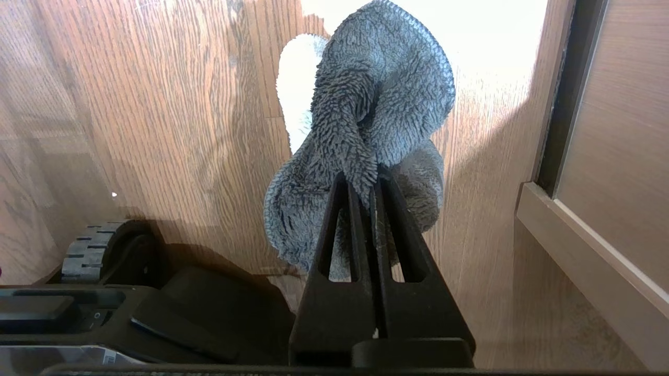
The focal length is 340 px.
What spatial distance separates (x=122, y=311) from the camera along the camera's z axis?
0.329 meters

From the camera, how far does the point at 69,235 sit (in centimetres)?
53.4

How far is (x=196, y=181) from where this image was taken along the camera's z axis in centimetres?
48.8

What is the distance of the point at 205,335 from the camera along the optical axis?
1.175 ft

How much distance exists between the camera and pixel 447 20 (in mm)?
395

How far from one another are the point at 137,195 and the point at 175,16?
0.856ft

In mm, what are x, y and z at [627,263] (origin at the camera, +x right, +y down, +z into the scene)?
(281, 77, 309)

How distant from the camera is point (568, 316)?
0.626 m

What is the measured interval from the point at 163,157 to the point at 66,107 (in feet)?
0.440

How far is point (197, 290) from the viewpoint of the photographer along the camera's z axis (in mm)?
453

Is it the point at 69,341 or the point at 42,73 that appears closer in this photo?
the point at 69,341

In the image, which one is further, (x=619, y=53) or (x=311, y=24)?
(x=311, y=24)

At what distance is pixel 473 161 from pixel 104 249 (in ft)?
1.655

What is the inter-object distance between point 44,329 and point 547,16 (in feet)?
2.082

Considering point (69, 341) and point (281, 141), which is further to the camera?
point (281, 141)

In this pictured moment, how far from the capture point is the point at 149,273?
19.11 inches

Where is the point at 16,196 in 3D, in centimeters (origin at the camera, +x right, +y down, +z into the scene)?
(-47.6, 2.1, 50.3)
